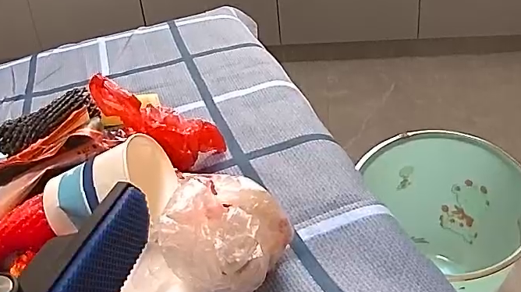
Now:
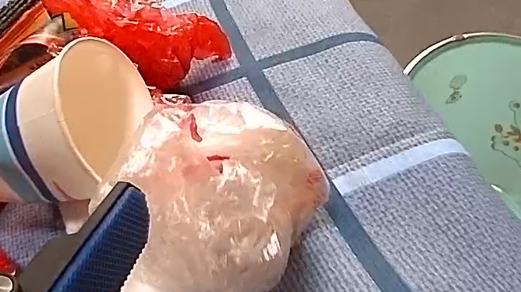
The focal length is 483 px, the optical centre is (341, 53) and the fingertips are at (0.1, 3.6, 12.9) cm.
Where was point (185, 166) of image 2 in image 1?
[208, 208]
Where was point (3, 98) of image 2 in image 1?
[79, 170]
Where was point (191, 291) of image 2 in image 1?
[208, 284]
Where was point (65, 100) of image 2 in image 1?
[129, 172]
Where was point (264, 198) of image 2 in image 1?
[253, 225]
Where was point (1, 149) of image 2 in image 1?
[79, 205]
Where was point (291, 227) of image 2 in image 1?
[268, 252]
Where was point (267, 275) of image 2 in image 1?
[254, 278]
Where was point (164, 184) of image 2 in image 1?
[196, 217]
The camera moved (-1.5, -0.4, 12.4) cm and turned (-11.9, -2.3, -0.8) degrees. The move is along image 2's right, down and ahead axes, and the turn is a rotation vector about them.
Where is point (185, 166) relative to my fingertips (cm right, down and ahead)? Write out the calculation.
Match in image 1: (208, 208)
Lens distortion: too large to triangulate
Depth by eye ≈ 14.3 cm
Right of the camera ≈ -4.9 cm
Down from the camera ≈ 3.5 cm
From the fingertips = (right, down, depth) - fingertips = (-4.9, 3.5, 14.3) - (0.1, 3.6, 12.9) = (-5.0, -0.1, 1.4) cm
Is that point where the fingertips would close? maybe
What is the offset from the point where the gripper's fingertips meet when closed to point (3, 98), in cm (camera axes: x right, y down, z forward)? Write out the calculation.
Match in image 1: (79, 170)
Lens distortion: too large to triangulate
Depth by eye ≈ 17.4 cm
Right of the camera ≈ -14.9 cm
Down from the camera ≈ 2.0 cm
From the fingertips = (right, down, depth) - fingertips = (-14.9, 2.0, 17.4) - (0.1, 3.6, 12.9) = (-15.0, -1.6, 4.5) cm
Is that point where the fingertips would close? no
